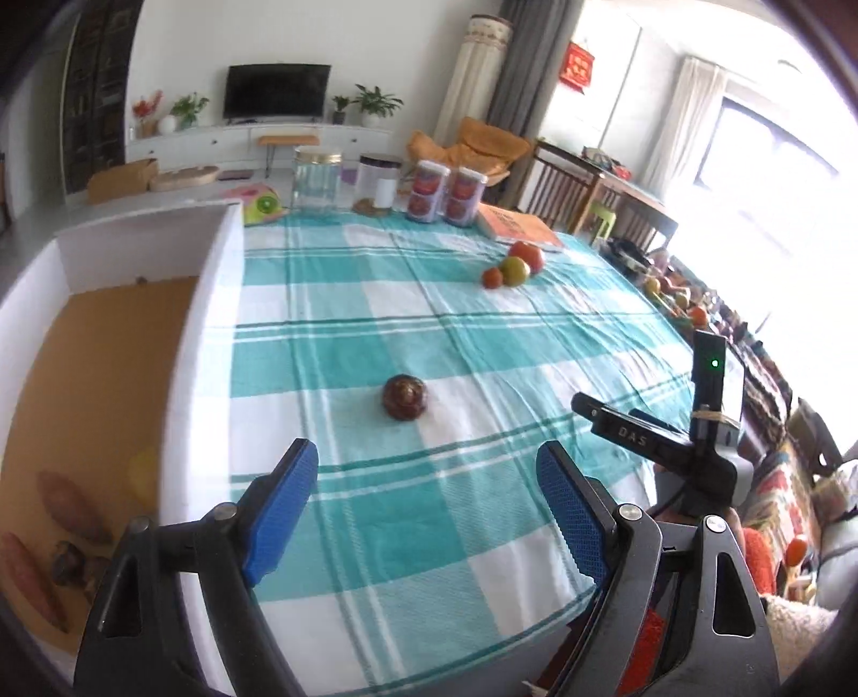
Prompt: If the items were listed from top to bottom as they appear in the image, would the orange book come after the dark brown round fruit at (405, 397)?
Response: No.

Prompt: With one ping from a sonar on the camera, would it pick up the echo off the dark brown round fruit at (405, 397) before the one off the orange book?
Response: Yes.

